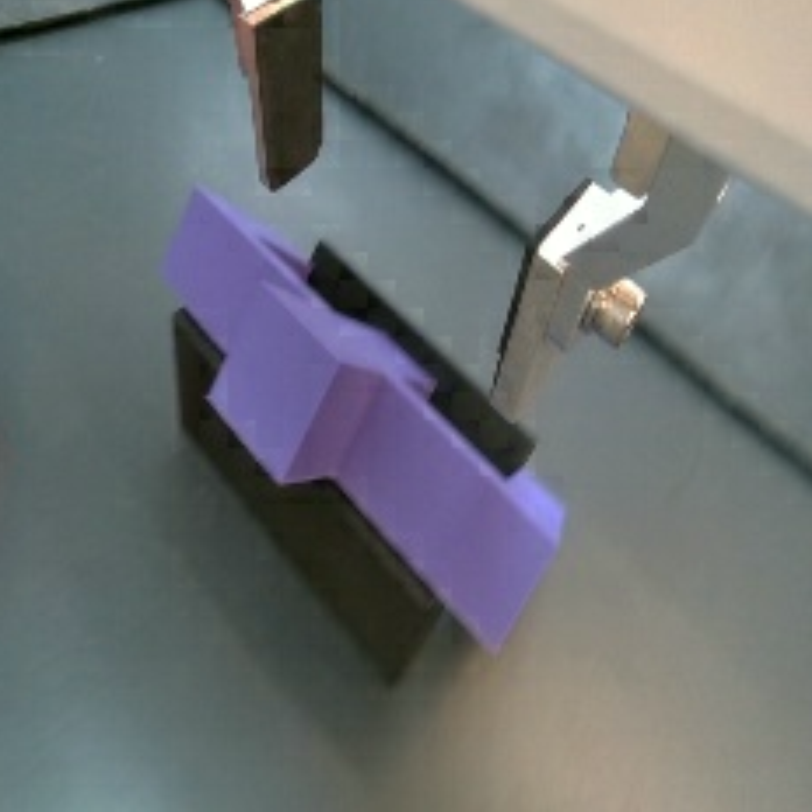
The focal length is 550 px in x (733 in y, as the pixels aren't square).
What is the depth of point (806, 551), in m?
0.265
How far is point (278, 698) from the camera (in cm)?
18.6
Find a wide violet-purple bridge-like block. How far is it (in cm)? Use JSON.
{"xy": [309, 390], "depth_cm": 14.5}
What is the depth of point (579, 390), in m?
0.296
